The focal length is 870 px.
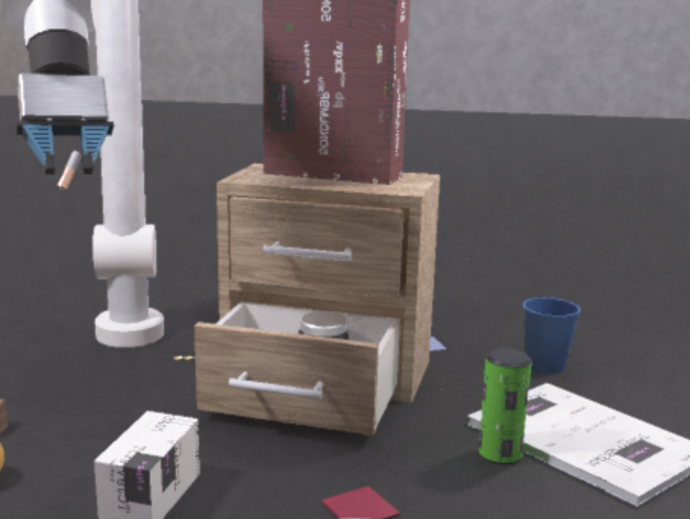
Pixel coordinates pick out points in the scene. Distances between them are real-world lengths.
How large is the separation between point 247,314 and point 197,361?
160 millimetres

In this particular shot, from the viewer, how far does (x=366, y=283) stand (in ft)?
3.888

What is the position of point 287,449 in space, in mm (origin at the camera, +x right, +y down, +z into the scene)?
(-72, 239, 1089)

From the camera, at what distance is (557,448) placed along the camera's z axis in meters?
1.089

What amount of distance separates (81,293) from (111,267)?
0.317 meters

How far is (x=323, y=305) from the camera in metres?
1.393

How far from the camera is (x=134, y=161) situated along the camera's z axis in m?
1.359

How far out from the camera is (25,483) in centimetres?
99.2

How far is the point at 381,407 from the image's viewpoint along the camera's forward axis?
3.756 ft

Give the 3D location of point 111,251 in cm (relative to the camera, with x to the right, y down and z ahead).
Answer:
(-36.7, -1.3, 135.5)

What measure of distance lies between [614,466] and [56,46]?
0.789 m

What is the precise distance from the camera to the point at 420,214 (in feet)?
3.783

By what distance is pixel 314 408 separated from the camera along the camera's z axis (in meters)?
1.107

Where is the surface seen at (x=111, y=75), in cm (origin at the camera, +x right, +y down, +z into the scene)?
(-35.9, -28.3, 133.2)

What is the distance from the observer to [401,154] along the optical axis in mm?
1251
